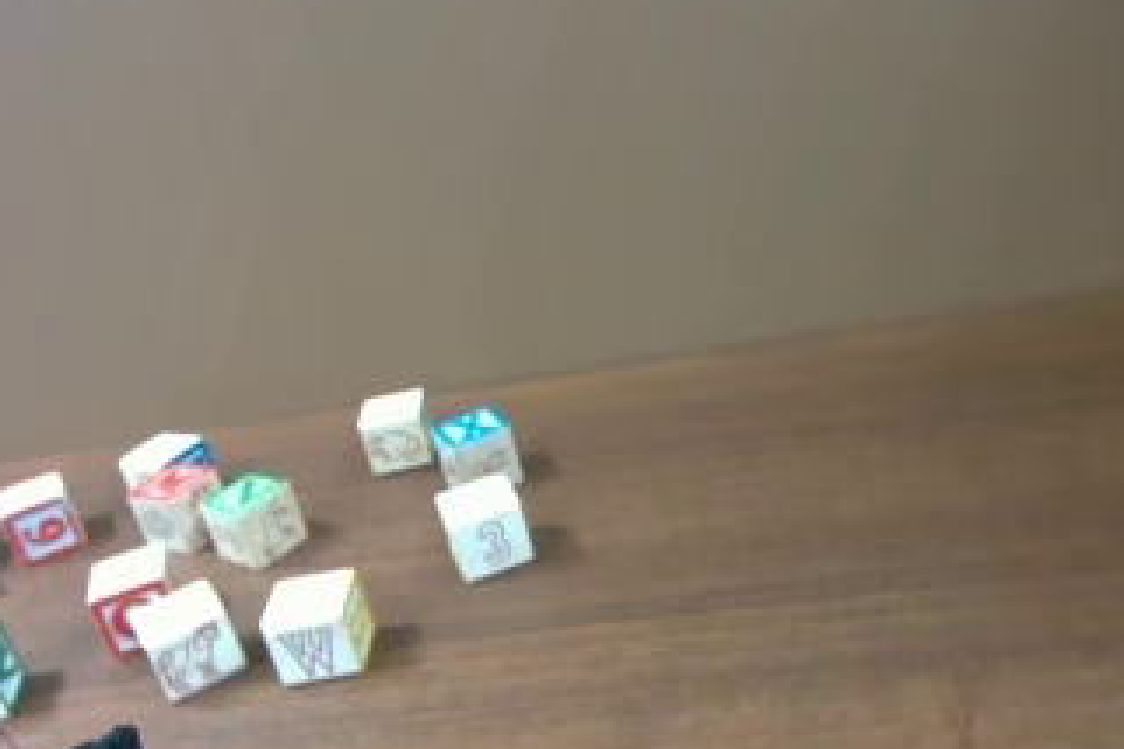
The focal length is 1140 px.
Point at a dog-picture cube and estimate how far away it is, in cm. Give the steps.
Position in the image: (183, 628)
Opposite edges: (166, 595), (211, 685)
Span in pixels = √((211 − 166)² + (685 − 595)²) = 101 px
Real span ≈ 3.9 cm
Distance from the camera = focal length × real span / span in pixels = 1140 × 3.9 / 101 = 44.0 cm
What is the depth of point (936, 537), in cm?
43.9
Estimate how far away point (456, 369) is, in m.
0.642
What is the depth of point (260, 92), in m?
0.573
